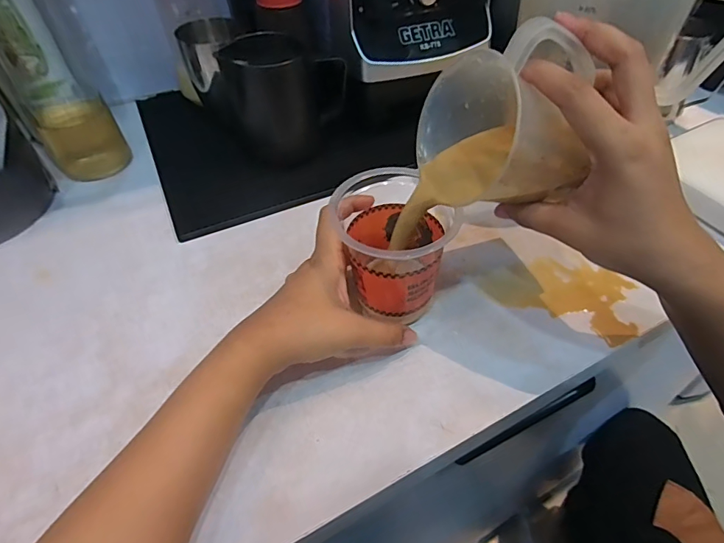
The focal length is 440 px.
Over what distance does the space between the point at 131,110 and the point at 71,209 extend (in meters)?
0.186

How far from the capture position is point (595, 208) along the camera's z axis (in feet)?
0.809

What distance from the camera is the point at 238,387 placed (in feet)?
0.885

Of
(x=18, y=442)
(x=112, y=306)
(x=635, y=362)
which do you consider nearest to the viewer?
(x=18, y=442)

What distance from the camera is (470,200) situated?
0.264 metres

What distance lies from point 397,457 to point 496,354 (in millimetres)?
112

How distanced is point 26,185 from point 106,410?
26.8 centimetres

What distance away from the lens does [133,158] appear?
0.536 m

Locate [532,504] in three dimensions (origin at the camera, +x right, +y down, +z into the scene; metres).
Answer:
(0.438, 0.592, 1.088)

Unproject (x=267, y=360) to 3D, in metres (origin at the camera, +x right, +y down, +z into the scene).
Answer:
(-0.056, 0.055, 0.282)

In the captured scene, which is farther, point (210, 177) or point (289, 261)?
point (210, 177)

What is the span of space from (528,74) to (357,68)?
0.946 ft

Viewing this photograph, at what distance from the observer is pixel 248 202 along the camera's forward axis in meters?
0.466

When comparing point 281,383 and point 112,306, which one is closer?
point 281,383

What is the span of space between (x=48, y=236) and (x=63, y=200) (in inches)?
1.99

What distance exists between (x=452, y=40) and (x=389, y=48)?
0.271 feet

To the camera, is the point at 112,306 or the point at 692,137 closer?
the point at 112,306

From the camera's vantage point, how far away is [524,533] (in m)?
1.043

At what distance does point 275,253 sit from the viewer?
0.428m

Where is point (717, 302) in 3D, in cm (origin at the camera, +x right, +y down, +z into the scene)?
(21.4, 1.9, 24.4)

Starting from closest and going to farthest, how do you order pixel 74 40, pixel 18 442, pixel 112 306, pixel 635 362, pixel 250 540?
pixel 250 540 → pixel 18 442 → pixel 112 306 → pixel 74 40 → pixel 635 362

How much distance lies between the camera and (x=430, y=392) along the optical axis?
324mm

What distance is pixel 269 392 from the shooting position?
336 millimetres
